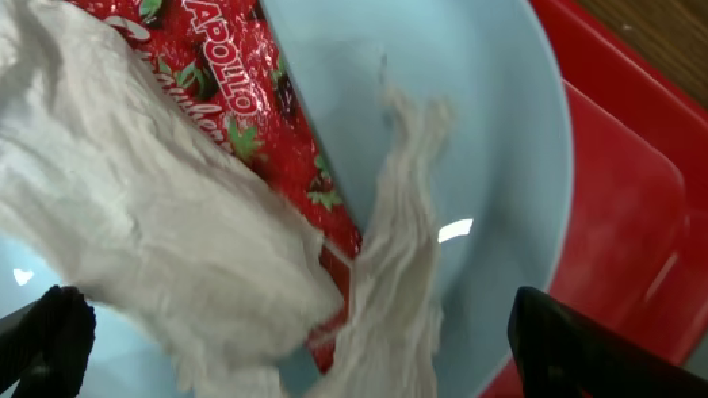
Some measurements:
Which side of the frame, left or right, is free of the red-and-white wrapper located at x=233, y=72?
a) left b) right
b) right
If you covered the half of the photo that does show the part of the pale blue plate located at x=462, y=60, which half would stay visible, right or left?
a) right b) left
b) left
